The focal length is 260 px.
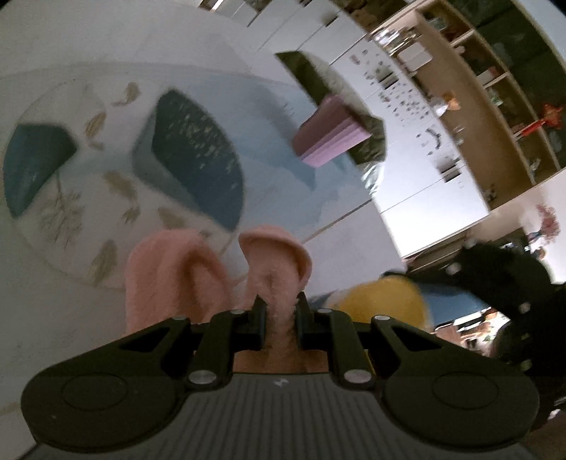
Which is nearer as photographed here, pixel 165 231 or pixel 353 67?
pixel 165 231

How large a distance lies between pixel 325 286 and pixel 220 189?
0.529ft

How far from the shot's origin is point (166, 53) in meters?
0.29

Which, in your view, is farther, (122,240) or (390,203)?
(390,203)

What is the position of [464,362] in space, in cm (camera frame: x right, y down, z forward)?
(5.3, 3.6, 5.6)

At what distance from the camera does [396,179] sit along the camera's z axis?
1.86 metres

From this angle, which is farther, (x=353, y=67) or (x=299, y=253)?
(x=353, y=67)

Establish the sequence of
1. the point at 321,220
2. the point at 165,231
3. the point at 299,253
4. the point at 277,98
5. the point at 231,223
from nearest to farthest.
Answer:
the point at 299,253 < the point at 165,231 < the point at 231,223 < the point at 321,220 < the point at 277,98

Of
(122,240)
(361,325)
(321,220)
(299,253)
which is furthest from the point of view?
(321,220)

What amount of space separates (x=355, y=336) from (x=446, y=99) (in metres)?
2.21

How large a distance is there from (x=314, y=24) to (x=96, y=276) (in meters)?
2.48

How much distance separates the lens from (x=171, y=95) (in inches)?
10.34

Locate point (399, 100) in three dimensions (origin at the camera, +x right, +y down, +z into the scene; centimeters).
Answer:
(88.5, -100.7, 163.8)

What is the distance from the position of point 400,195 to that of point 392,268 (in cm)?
164.2

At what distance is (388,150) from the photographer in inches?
71.59

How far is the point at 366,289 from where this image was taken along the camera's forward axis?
0.14 meters

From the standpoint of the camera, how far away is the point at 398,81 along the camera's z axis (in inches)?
62.53

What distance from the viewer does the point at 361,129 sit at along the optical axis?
32.0 cm

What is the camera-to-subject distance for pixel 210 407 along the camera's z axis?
48 mm

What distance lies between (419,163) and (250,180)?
72.55 inches

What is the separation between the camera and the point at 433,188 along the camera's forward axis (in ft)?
5.64

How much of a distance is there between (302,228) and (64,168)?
26.2 centimetres

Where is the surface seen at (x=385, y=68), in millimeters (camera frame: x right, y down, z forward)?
(791, -1272, 1600)
